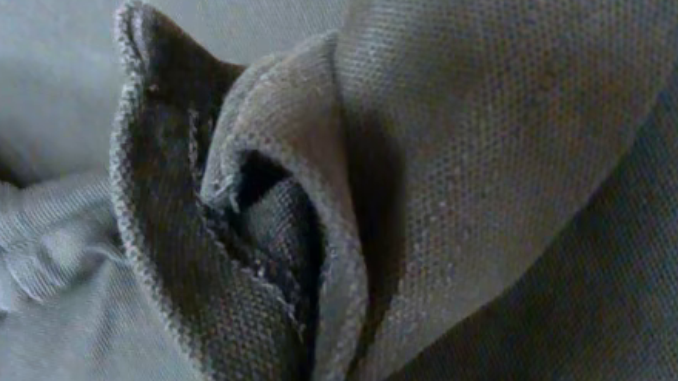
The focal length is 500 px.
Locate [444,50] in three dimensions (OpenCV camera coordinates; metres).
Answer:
(0.015, -0.020, 0.073)

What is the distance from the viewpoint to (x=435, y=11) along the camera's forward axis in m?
0.07

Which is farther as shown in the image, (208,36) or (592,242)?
(208,36)

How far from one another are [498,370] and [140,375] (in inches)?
3.51

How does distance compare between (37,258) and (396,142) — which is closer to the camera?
(396,142)

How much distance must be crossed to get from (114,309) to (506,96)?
10.8 centimetres

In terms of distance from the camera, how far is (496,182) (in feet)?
0.25

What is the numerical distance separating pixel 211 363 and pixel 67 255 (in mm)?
78

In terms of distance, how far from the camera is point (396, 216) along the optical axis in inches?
3.07

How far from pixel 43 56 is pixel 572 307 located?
16.2cm

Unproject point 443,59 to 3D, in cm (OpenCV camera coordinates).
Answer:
(1.5, -1.9, 7.3)

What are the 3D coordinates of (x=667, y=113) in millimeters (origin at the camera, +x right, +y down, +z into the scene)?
(58, -13, 93)

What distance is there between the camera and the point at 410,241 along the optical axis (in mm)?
77

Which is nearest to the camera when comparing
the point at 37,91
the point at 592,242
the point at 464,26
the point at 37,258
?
the point at 464,26

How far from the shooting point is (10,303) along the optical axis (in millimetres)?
129

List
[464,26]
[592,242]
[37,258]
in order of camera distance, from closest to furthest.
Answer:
[464,26] → [592,242] → [37,258]

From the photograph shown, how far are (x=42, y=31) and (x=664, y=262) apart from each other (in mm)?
174

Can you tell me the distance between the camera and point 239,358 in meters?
0.07

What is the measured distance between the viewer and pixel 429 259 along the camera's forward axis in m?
0.08

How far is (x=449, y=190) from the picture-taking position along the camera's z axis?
3.01 inches

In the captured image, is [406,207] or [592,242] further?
[592,242]

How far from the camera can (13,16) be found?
15.1 centimetres

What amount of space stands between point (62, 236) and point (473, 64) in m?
0.11
